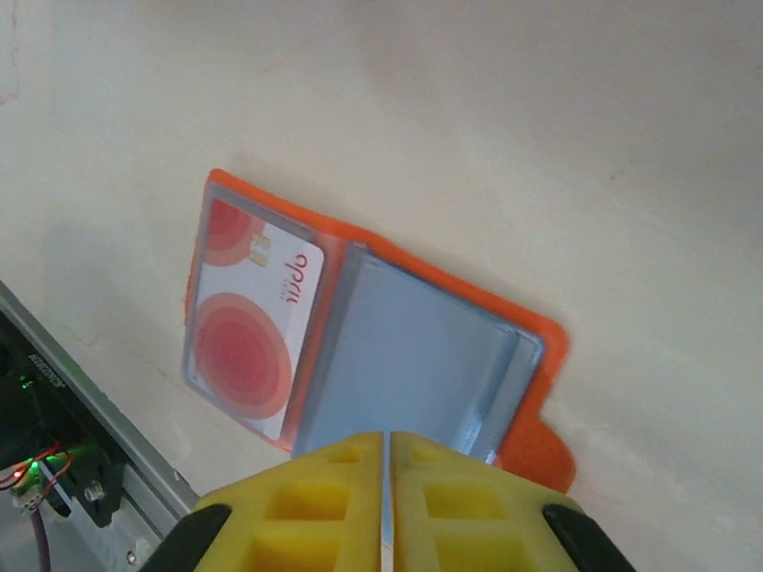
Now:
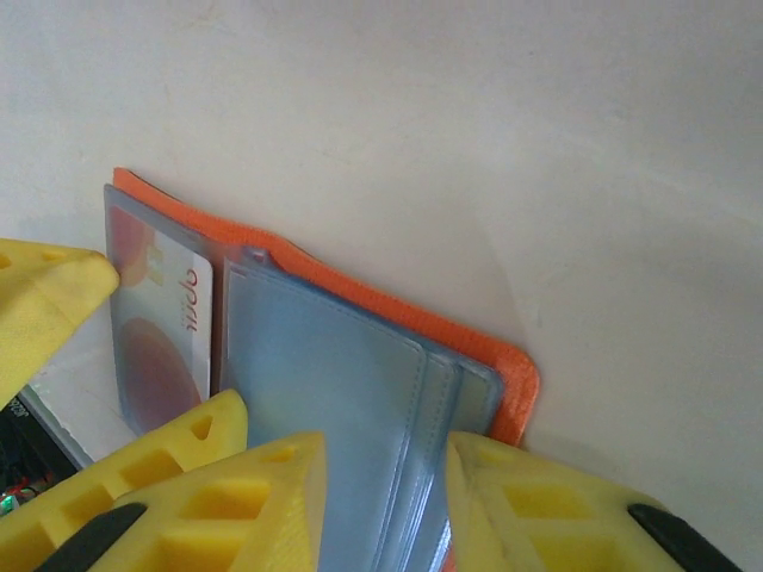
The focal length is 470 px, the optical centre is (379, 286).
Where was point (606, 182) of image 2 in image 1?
[527, 171]
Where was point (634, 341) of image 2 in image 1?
[544, 265]
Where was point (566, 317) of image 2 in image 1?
[506, 254]
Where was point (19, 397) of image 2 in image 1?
[56, 370]
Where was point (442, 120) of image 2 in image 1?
[435, 135]
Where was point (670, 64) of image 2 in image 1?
[557, 107]
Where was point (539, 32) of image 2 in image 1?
[491, 87]
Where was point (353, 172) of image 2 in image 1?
[376, 167]
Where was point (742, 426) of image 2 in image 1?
[601, 311]
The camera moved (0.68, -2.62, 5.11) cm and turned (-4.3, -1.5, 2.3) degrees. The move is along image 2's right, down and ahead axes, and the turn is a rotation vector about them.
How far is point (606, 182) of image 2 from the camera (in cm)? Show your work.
Match in image 1: (527, 171)
Lens distortion: small
Corrected for the turn = (527, 171) rotated by (4.3, 1.5, -2.3) degrees = (538, 125)
Parallax in x = 538 - 606 = -68 px
Pixels from centre = 538 - 379 = 159 px
Depth = (focal length × move right - pixels from centre × move ahead) / parallax = (470 × 0.68 - 159 × 5.11) / (-68) = (319.6 - 812.49) / (-68) = -492.89 / (-68) = 7.2 cm
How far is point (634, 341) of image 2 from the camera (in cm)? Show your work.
Match in image 1: (544, 265)
Lens distortion: small
Corrected for the turn = (544, 265) rotated by (4.3, 1.5, -2.3) degrees = (557, 222)
Parallax in y = 222 - 341 = -119 px
Pixels from centre = 222 - 286 = -64 px
Depth = (focal length × move down - pixels from centre × move ahead) / parallax = (470 × (-2.62) - (-64) × 5.11) / (-119) = (-1231.4 - (-327.04)) / (-119) = -904.36 / (-119) = 7.6 cm
